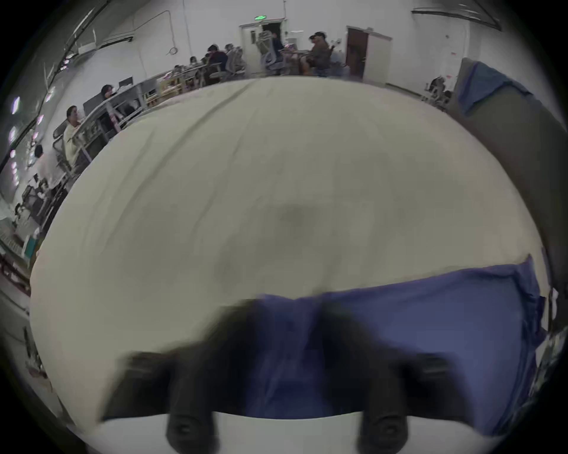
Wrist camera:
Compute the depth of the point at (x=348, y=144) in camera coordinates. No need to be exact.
Close to 0.23 m.
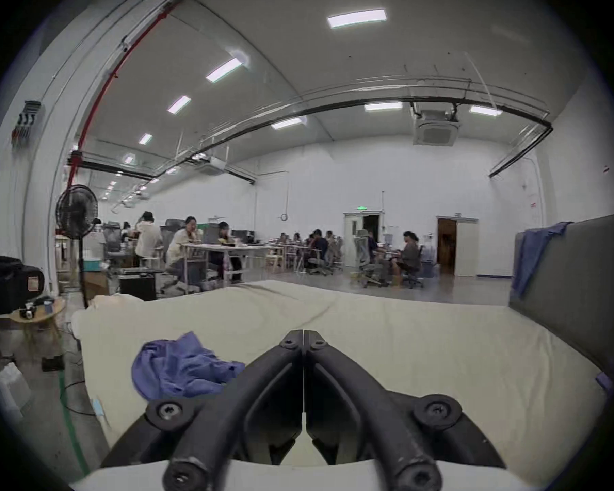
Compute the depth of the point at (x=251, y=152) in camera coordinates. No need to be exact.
Close to 8.85 m.
